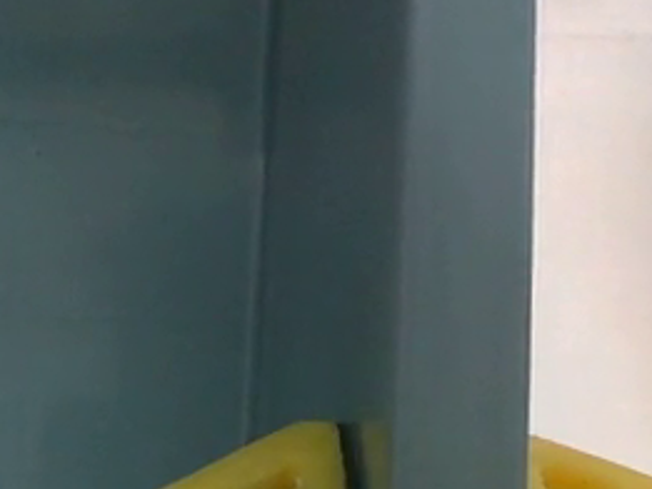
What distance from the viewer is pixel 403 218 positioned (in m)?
0.066

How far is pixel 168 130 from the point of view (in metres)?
0.179

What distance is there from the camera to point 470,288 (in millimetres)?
67

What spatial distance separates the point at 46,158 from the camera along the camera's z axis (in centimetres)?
17.7

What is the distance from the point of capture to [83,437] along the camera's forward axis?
0.178 meters

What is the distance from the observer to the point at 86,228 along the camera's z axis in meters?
0.178

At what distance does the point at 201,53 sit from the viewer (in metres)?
0.180

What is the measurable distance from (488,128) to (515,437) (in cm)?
2.1

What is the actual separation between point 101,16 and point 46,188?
0.105 ft

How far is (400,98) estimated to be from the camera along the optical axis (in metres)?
0.068

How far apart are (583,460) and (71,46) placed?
12.7cm

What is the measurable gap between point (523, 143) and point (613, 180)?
0.561 feet

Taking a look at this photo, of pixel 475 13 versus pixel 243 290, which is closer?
pixel 475 13

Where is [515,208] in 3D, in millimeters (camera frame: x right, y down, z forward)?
(13, -3, 67)

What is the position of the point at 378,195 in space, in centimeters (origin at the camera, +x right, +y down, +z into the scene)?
(0.4, -0.4, 7.5)

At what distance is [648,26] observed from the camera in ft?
0.706

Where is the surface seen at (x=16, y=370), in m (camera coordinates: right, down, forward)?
(-0.052, 0.021, 0.177)
